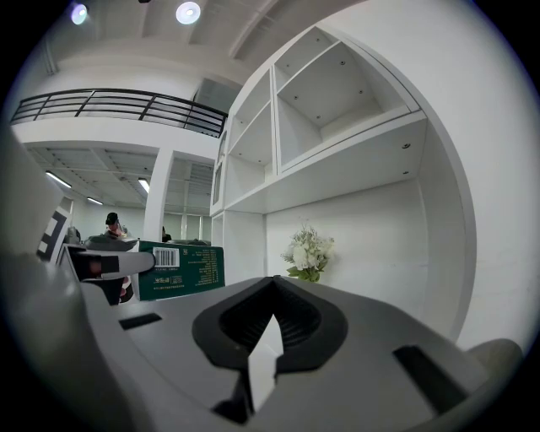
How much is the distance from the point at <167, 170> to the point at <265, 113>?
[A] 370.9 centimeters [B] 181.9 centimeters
[B]

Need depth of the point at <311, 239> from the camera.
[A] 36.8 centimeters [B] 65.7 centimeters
[A]

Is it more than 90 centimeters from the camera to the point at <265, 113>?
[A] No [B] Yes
[A]

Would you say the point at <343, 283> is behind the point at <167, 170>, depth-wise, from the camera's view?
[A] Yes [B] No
[B]

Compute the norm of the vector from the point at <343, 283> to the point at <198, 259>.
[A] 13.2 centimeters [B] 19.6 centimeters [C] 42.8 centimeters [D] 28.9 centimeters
[C]

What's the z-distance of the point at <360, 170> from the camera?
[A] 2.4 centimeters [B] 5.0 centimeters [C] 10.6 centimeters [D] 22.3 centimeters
[D]

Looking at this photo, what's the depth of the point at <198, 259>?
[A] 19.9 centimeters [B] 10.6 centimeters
[A]

